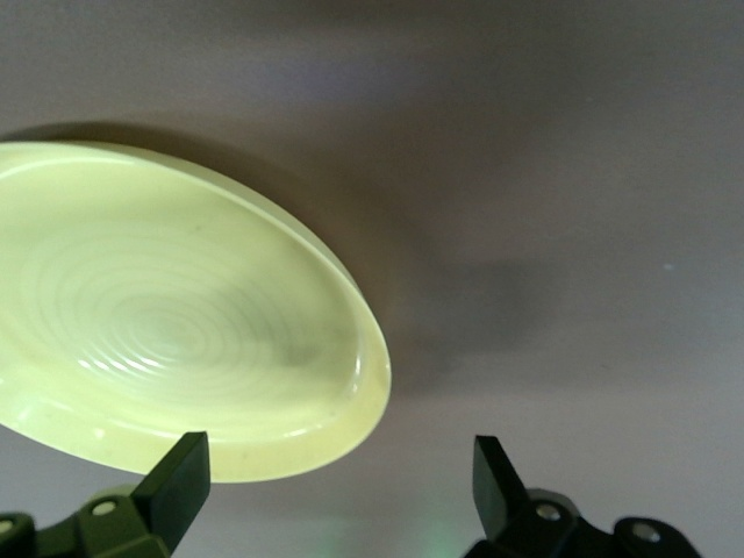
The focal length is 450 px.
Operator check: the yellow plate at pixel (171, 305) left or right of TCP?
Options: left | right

left

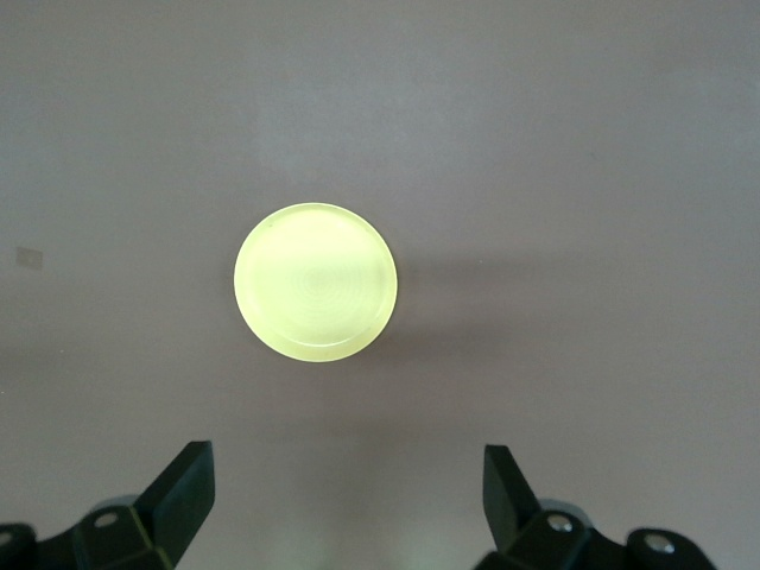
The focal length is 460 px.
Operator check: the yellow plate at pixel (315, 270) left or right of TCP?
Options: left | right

left

